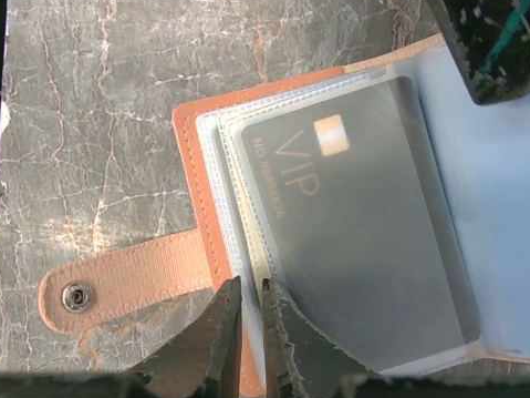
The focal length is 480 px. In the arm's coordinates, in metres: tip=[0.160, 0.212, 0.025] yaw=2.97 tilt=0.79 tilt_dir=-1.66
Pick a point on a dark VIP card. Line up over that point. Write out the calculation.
Dark VIP card: pixel (354, 221)
Going straight down, the gripper lands at: (252, 284)
Error right in the image: about 0.032 m
Error up in the image: about 0.021 m
Image right, in the arm's axes = (cos(yaw), sin(yaw)) = (cos(2.97), sin(2.97)) = (-0.985, 0.171)
Image up, in the arm's axes = (-sin(yaw), cos(yaw)) = (-0.171, -0.985)
Move = error right * image right + error up * image up = 0.032 * (-0.985, 0.171) + 0.021 * (-0.171, -0.985) = (-0.035, -0.015) m
Goal = tip + move = (0.160, 0.212) + (-0.035, -0.015) = (0.125, 0.197) m
Distance to move = sqrt((-0.035)^2 + (-0.015)^2) = 0.038 m
Lined up already (within 0.02 m)? 0.038 >= 0.02, so no
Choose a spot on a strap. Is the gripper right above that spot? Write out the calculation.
Strap: pixel (97, 288)
Going straight down, the gripper lands at: (252, 284)
Error right in the image: about -0.053 m
Error up in the image: about -0.003 m
Image right, in the arm's axes = (cos(yaw), sin(yaw)) = (cos(2.97), sin(2.97)) = (-0.985, 0.171)
Image up, in the arm's axes = (-sin(yaw), cos(yaw)) = (-0.171, -0.985)
Move = error right * image right + error up * image up = -0.053 * (-0.985, 0.171) + (-0.003) * (-0.171, -0.985) = (0.053, -0.006) m
Goal = tip + move = (0.160, 0.212) + (0.053, -0.006) = (0.213, 0.206) m
Distance to move = sqrt(0.053^2 + (-0.006)^2) = 0.053 m
Lined up (within 0.02 m)? 0.053 >= 0.02, so no
